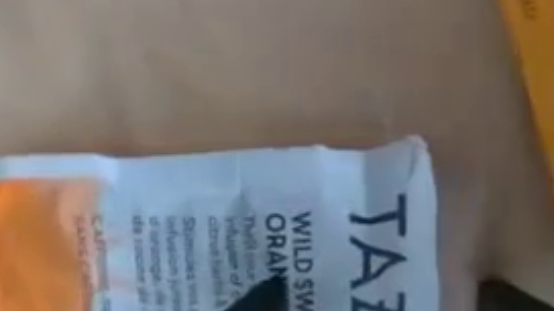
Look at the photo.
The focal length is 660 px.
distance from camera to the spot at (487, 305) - 98 millimetres
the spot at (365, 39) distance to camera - 94 millimetres
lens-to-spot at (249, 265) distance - 108 millimetres
